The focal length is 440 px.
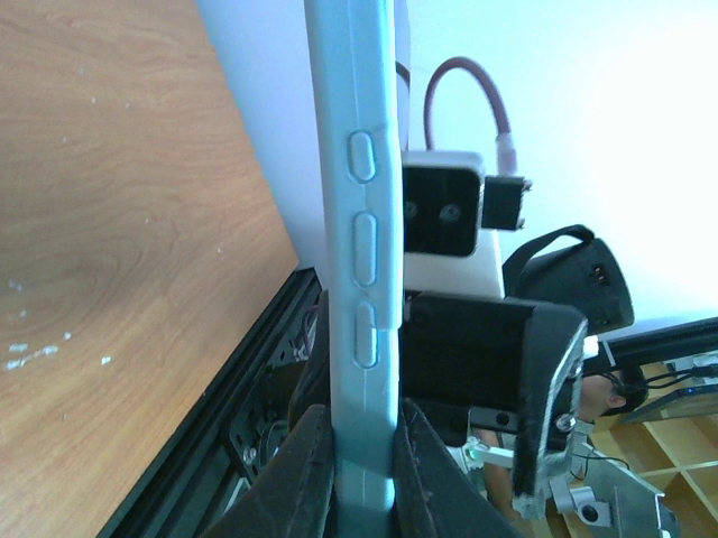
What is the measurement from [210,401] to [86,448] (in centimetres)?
13.5

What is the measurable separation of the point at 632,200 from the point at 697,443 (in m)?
4.105

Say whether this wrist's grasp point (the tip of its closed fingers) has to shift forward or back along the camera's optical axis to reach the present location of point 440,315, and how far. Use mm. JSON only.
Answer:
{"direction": "forward", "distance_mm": 94}

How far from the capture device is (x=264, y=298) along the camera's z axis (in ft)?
1.823

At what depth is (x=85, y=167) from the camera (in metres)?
0.323

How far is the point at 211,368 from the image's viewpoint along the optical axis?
0.405m

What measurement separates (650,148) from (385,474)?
0.725 meters

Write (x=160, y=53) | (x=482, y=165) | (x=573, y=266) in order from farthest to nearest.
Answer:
1. (x=160, y=53)
2. (x=573, y=266)
3. (x=482, y=165)

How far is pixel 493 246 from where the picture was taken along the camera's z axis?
0.195 meters

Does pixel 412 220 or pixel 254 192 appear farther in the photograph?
pixel 254 192

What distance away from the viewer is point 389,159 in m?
0.065

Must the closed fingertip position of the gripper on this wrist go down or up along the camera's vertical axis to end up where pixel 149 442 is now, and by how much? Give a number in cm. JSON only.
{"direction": "down", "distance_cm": 8.7}

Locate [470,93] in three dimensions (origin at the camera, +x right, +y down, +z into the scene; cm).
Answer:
(16.7, -25.7, 63.5)

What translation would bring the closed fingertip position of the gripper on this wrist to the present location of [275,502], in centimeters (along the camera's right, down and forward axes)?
(-1.2, -0.5, -3.9)

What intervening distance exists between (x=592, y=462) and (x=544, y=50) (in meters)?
0.692

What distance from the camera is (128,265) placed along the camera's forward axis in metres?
0.339

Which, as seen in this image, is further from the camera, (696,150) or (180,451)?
(696,150)

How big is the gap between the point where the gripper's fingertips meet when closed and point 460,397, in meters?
0.114

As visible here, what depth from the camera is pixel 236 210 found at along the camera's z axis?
547mm

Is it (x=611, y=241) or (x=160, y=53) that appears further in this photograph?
(x=611, y=241)

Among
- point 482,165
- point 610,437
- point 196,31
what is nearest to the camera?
point 482,165

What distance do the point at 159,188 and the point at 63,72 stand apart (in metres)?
0.114

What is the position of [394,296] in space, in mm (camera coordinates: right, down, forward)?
(6, 4, 70)

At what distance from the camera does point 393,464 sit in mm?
78

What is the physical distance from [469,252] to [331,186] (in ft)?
0.444

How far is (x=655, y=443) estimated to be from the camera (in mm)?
3654

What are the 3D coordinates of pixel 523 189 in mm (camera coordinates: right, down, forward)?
(68, -33, 178)
